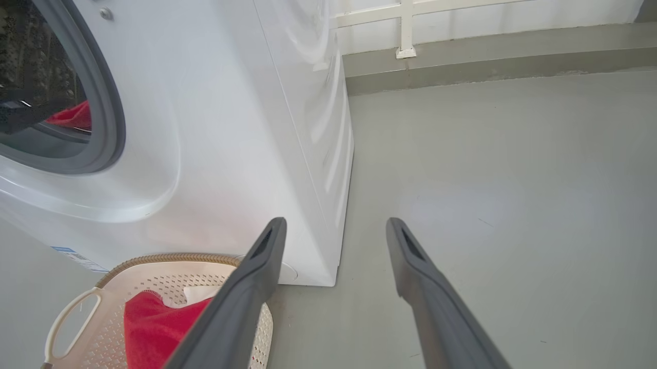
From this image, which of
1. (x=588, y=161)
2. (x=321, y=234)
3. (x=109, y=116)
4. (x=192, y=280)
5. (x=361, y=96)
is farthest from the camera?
(x=361, y=96)

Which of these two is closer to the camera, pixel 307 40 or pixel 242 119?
pixel 242 119

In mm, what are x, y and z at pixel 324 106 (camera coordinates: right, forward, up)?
(-4, 368, 116)

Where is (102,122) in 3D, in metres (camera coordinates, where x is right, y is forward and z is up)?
(-0.216, 0.233, 0.061)

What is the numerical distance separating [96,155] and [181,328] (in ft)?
0.759

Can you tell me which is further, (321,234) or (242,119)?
(321,234)

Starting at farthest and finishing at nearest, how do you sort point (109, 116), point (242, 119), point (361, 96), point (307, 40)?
point (361, 96) → point (307, 40) → point (109, 116) → point (242, 119)

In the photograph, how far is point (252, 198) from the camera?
26.1cm

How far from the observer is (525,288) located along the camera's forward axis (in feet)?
1.209

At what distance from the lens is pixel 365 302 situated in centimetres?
40.3

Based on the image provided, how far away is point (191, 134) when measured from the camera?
21.0cm

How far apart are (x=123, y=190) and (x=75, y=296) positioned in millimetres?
456

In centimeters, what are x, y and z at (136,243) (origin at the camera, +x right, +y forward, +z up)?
(-30.2, 39.0, -9.2)

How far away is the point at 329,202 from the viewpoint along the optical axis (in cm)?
39.1

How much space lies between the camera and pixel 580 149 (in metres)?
0.529

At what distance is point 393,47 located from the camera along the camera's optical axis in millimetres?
938

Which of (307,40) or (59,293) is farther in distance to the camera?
(59,293)

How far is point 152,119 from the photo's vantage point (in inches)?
8.78

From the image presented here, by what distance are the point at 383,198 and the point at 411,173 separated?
0.097m

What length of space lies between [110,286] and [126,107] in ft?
1.053

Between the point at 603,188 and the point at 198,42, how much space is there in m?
0.683

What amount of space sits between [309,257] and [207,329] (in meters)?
0.293

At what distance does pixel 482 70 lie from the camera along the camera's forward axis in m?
0.788
